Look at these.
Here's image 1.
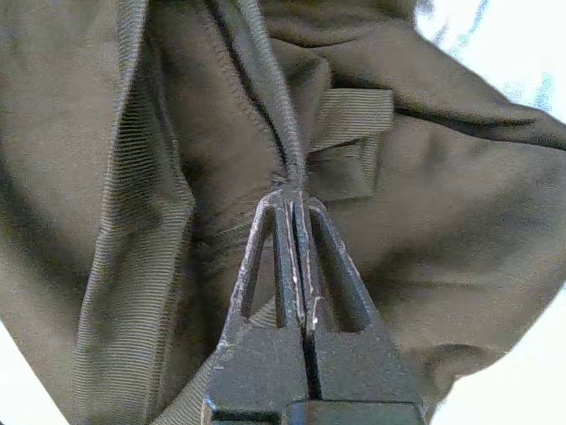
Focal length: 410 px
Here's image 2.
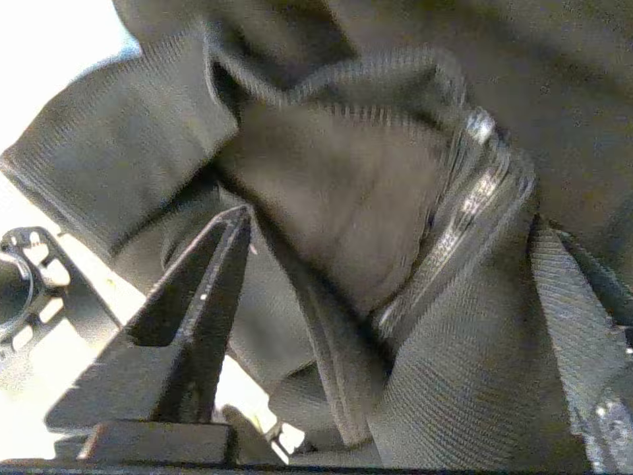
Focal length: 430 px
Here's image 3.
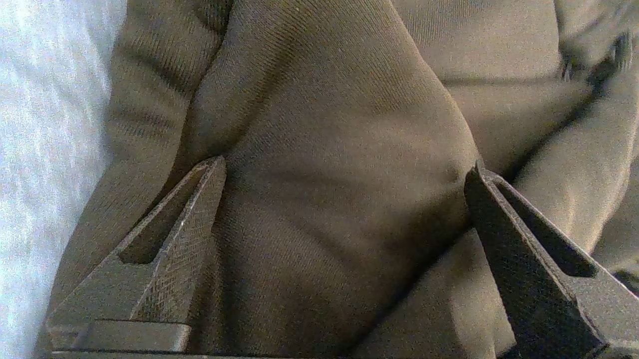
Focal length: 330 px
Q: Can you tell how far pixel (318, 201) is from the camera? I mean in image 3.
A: 0.09m
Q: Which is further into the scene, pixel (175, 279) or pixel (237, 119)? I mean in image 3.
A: Pixel (237, 119)
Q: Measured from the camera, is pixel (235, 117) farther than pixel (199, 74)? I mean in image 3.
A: No
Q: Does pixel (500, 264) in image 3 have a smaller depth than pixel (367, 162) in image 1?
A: Yes
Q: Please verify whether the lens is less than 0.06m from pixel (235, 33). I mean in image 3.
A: No
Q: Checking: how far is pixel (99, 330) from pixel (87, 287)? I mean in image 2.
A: 0.05m
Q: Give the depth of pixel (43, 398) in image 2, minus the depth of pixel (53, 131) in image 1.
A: 0.29m
